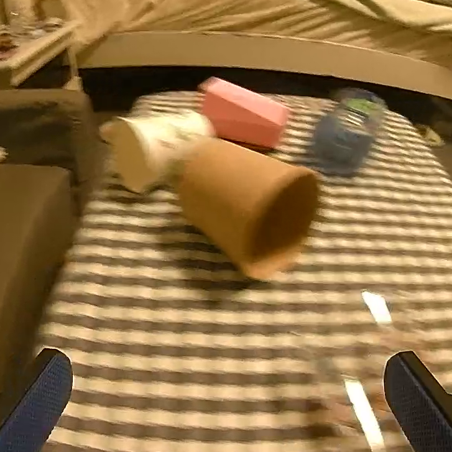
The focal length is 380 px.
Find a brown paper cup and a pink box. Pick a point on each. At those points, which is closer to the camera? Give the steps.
Brown paper cup: pixel (250, 208), depth ≈ 24.2 cm
Pink box: pixel (241, 112), depth ≈ 39.7 cm
Depths: 24.2 < 39.7
Closer to the camera: brown paper cup
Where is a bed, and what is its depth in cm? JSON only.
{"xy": [272, 0], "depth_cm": 117.8}
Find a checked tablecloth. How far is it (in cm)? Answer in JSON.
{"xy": [209, 410], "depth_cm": 22.0}
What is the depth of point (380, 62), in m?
1.28
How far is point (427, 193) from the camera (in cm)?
38.8
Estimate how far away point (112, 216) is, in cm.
33.6
